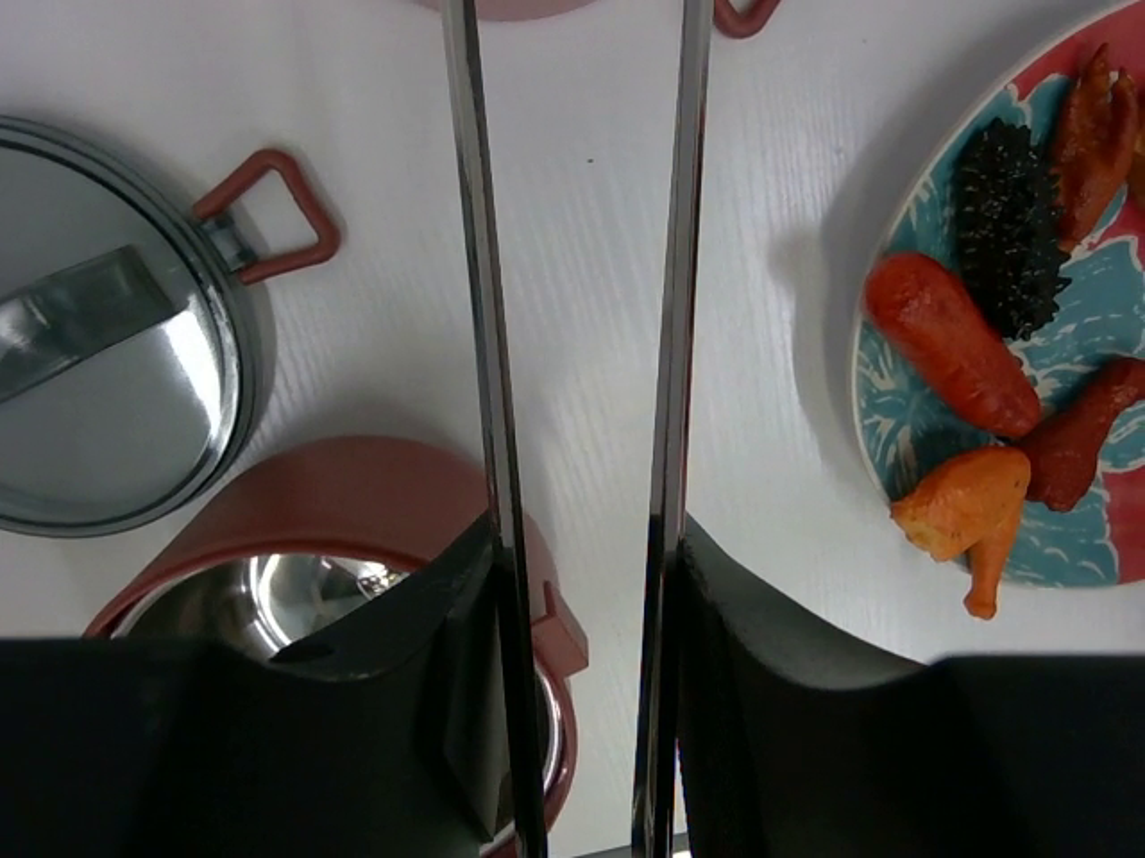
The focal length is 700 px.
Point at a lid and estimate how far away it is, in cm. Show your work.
Position in the image: (129, 347)
Edges: (142, 179), (142, 522)
Size in the image = 522 − 179 = 343 px
Physical size ≈ 12.3 cm
Distance from the camera = focal length × physical size / size in the image = 700 × 12.3 / 343 = 25.1 cm
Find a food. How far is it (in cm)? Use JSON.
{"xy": [920, 304], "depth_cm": 20.6}
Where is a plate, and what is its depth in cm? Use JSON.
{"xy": [1092, 546], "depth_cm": 28.2}
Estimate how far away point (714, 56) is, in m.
0.225
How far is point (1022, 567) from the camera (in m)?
0.278
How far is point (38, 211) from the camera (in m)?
0.215
